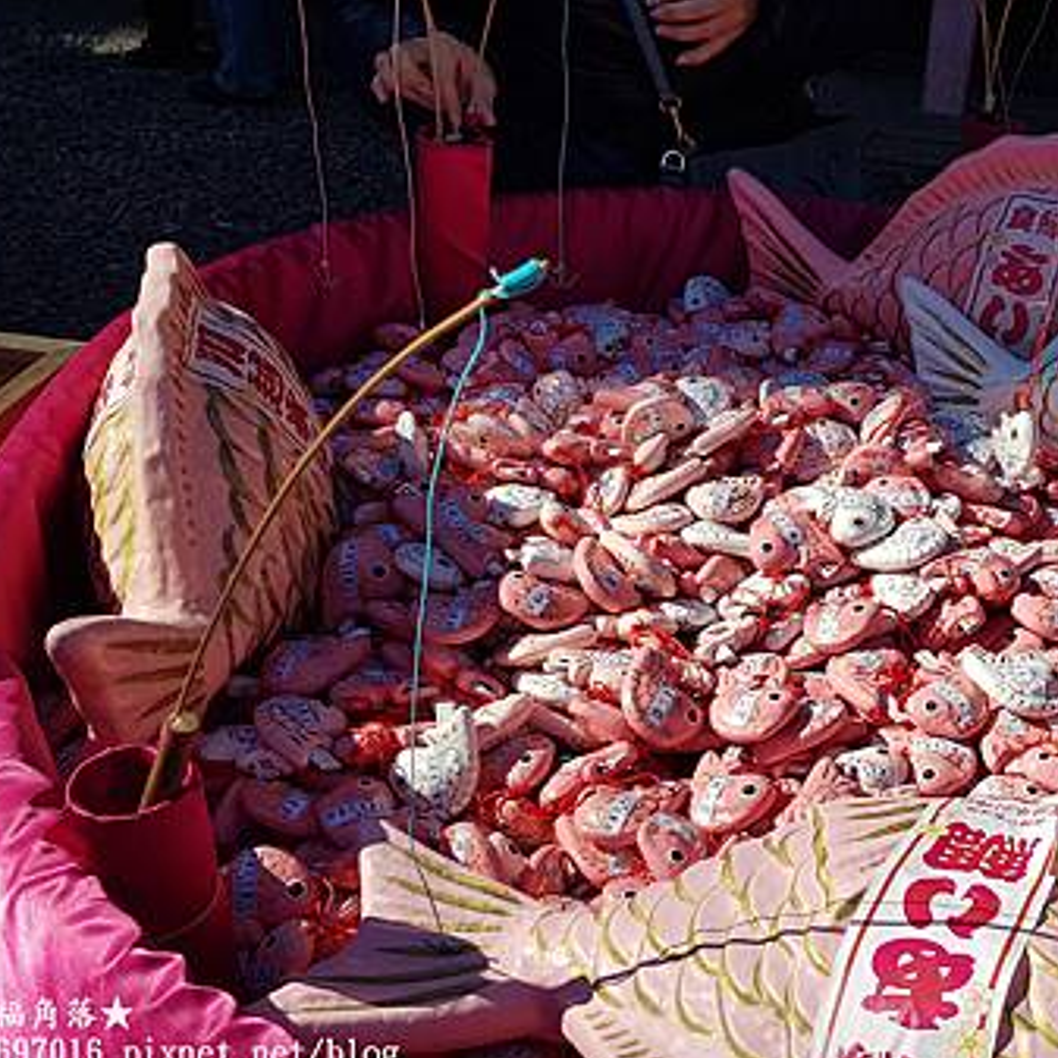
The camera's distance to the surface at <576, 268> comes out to 1.99 m.
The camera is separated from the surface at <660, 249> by 2.00 m.
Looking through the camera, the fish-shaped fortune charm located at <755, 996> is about 1.16 m away.
